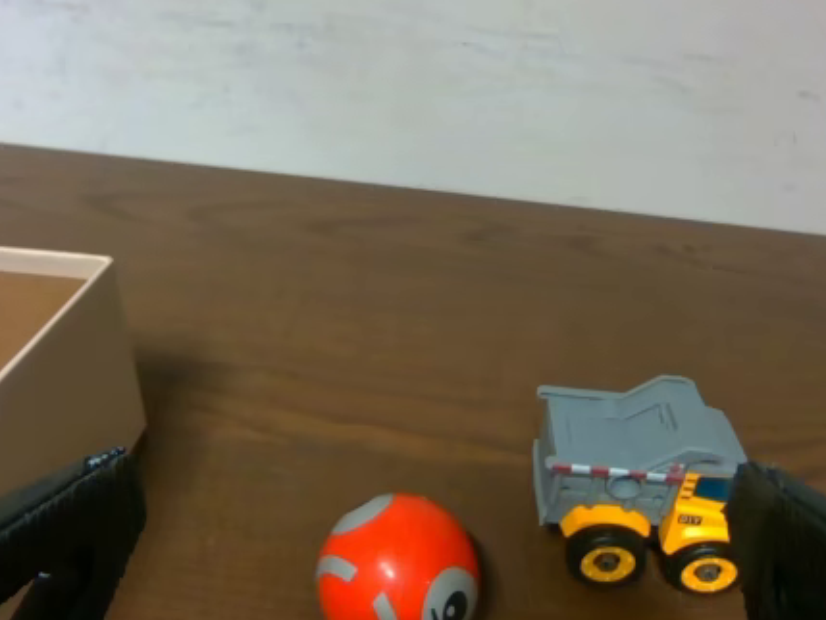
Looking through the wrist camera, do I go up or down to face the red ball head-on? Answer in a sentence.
Pointing the TCP at the red ball means moving it in the image down.
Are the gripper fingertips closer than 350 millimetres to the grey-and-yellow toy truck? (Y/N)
Y
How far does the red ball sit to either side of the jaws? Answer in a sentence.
The lateral offset of the red ball from the gripper fingertips is 10 millimetres to the left.
